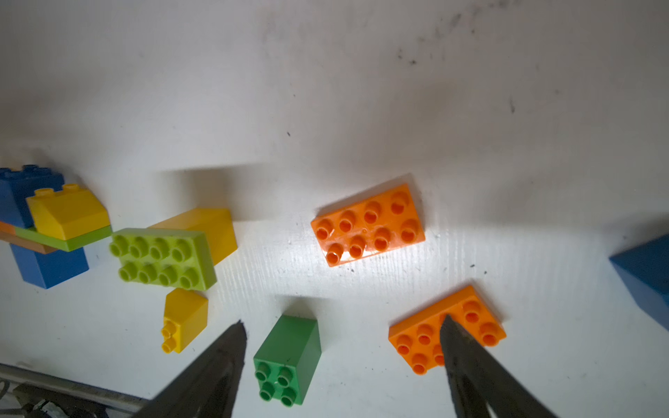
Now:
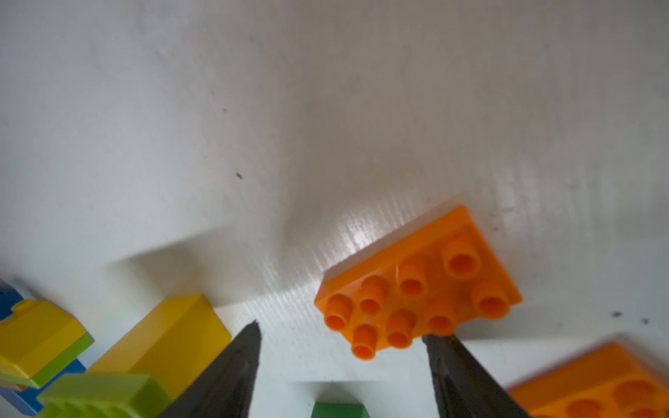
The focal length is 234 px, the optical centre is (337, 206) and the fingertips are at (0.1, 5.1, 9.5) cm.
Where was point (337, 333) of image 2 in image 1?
[316, 253]
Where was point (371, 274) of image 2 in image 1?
[348, 209]
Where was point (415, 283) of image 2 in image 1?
[373, 215]
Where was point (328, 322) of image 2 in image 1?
[317, 234]
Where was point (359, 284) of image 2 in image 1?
[340, 214]
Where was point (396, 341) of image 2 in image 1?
[354, 253]
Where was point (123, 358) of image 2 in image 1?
[177, 224]
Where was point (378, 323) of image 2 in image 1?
[345, 243]
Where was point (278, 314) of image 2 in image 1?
[279, 234]
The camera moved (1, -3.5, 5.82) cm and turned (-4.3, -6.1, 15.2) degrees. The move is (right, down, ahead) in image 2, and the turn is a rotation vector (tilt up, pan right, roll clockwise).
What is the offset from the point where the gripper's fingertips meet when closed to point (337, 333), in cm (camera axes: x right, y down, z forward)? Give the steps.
Match in image 1: (316, 253)
Lens distortion: small
Without the rotation = (316, 253) rotated by (4.3, 6.1, -15.2) degrees = (351, 236)
Shift in y = 236 - 333 = -97 px
Pixels from centre = 236 - 206 = 30 px
Depth = (focal length · move down - pixels from centre · move ahead) / shift = (234 · (-3.5) - 30 · 5.82) / (-97) = (-819 - 174.6) / (-97) = -993.6 / (-97) = 10.2 cm
Right of the camera ≈ 0.0 cm
Down from the camera ≈ 5.2 cm
From the fingertips = (right, down, depth) - fingertips = (0.0, 5.2, 10.2) - (0.1, 5.1, 9.5) = (-0.1, 0.1, 0.7) cm
Between the fingers? maybe
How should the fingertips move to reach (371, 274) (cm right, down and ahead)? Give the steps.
Match in image 1: (348, 209)
Lens distortion: small
Without the rotation = (348, 209) rotated by (4.3, 6.1, -15.2) degrees = (371, 185)
Shift in y = 185 - 274 = -89 px
Pixels from centre = 185 - 206 = -21 px
Depth = (focal length · move down - pixels from centre · move ahead) / shift = (234 · (-3.5) - (-21) · 5.82) / (-89) = (-819 - (-122.22)) / (-89) = -696.78 / (-89) = 7.8 cm
Right of the camera ≈ 1.1 cm
Down from the camera ≈ 2.1 cm
From the fingertips = (right, down, depth) - fingertips = (1.1, 2.1, 7.8) - (0.1, 5.1, 9.5) = (1.0, -3.0, -1.7) cm
Between the fingers? no
